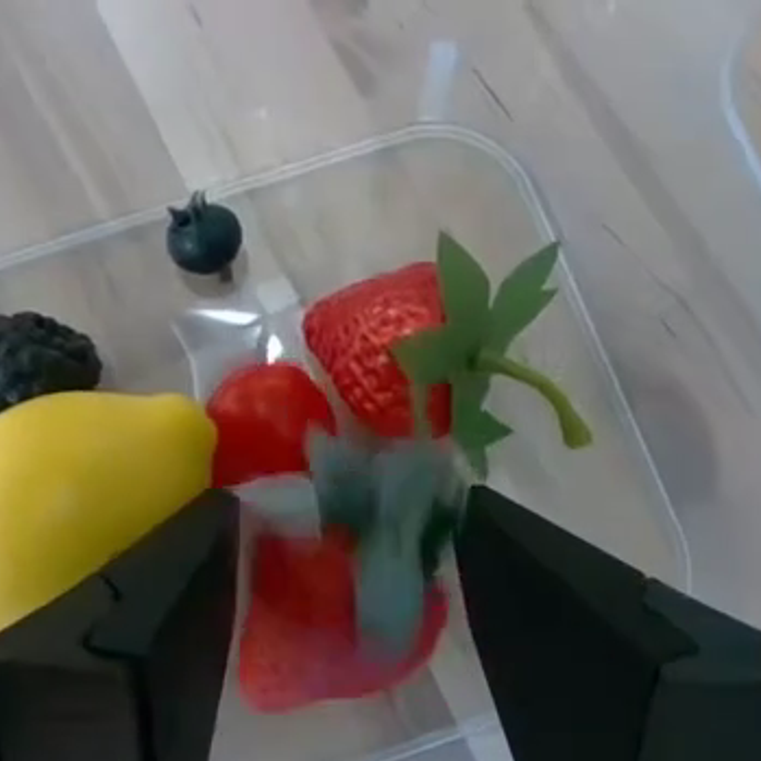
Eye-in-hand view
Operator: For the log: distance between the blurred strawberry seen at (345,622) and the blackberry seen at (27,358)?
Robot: 6.8cm
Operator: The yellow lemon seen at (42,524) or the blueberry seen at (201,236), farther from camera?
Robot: the blueberry
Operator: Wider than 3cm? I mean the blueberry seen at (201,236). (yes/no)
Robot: no
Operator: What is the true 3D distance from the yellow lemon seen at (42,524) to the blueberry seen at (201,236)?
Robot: 6.1cm
